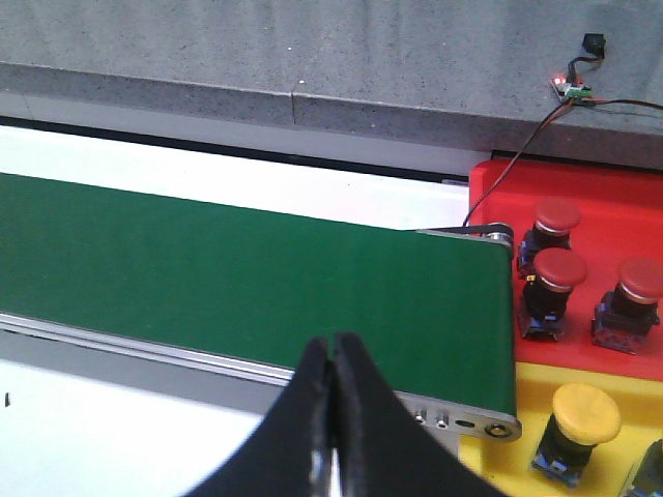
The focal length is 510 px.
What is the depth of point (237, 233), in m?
0.428
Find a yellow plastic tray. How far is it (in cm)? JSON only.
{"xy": [502, 463], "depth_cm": 35.5}
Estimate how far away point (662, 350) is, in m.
0.415
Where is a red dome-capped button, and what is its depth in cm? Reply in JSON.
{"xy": [560, 266], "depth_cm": 38.4}
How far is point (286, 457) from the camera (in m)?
0.069
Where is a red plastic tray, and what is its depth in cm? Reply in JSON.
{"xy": [620, 202], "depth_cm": 54.0}
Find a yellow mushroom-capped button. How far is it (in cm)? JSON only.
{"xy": [585, 413], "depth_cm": 30.0}
